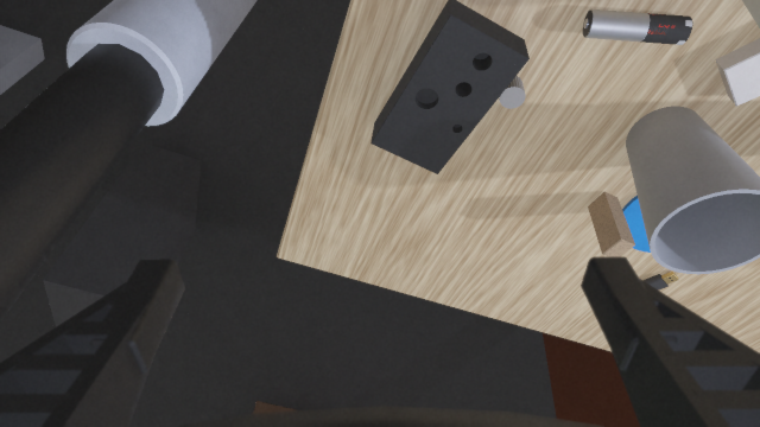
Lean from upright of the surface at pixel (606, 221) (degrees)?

0

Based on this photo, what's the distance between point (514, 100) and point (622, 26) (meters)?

0.083

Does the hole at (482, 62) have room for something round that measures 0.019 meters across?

no

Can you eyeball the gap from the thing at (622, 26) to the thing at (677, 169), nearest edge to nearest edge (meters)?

0.056

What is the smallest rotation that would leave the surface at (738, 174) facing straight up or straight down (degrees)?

84

